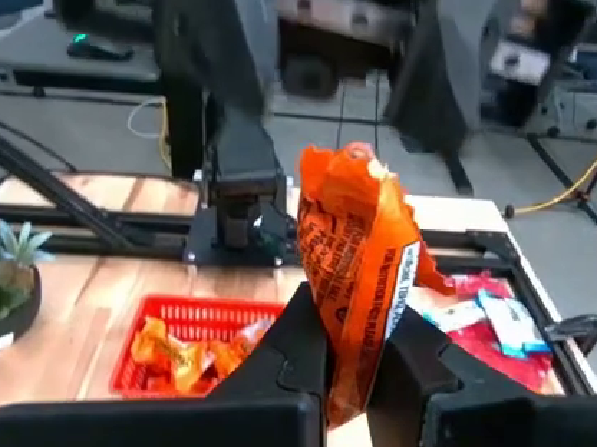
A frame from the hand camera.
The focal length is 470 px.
Prompt: Of the surface at (280,126) and the surface at (226,191), which lies nearer to the camera?
1. the surface at (226,191)
2. the surface at (280,126)
Response: 1

Prompt: Tell which is farther away: the surface at (89,237) or the orange candy packet seen at (355,260).
1. the surface at (89,237)
2. the orange candy packet seen at (355,260)
Response: 1

Prompt: Is the surface at (416,426) at a shallower depth than the surface at (577,181)?
1. Yes
2. No
Response: 1

Prompt: Check: the surface at (386,439) nearer than 5 inches to camera?
1. Yes
2. No
Response: 1

